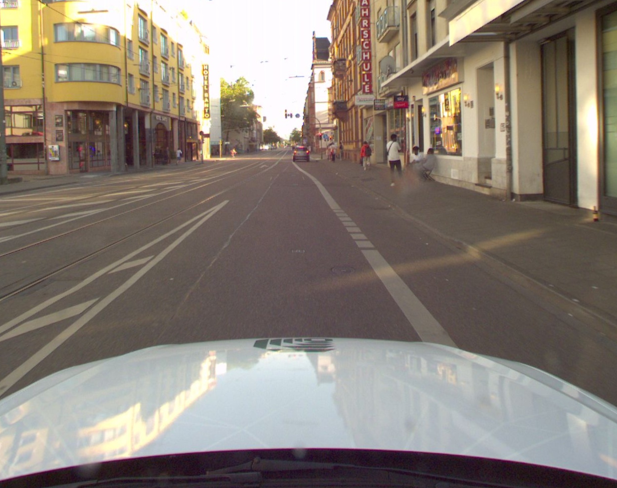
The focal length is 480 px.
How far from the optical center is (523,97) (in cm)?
1086

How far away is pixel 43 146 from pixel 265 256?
37384 mm

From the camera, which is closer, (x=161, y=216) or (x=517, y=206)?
(x=517, y=206)

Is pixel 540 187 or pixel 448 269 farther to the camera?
pixel 540 187

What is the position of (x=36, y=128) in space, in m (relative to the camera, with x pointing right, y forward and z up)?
(-21.98, 37.11, 9.07)

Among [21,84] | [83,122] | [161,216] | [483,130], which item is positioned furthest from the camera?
[83,122]

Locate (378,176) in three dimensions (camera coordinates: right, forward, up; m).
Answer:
(3.06, 21.25, 2.97)

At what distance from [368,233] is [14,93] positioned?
3236 cm

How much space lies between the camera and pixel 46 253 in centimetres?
745

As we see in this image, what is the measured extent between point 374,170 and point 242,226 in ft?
53.6

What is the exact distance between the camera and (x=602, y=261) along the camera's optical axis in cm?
594

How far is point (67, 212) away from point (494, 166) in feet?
36.4

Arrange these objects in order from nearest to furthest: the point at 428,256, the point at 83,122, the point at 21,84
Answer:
the point at 428,256 < the point at 21,84 < the point at 83,122

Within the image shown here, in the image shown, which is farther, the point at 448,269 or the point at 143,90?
the point at 143,90

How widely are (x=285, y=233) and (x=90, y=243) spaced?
3.34 meters

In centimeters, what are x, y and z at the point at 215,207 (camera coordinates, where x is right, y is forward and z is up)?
(-245, 1262, 97)

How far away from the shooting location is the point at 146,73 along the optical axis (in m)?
39.5

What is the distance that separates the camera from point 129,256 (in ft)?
23.2

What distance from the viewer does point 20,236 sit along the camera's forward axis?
900cm

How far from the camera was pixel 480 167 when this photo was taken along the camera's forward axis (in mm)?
13469

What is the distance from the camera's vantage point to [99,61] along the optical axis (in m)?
31.2

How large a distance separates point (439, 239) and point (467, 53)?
7.66 meters

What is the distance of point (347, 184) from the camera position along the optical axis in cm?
1956
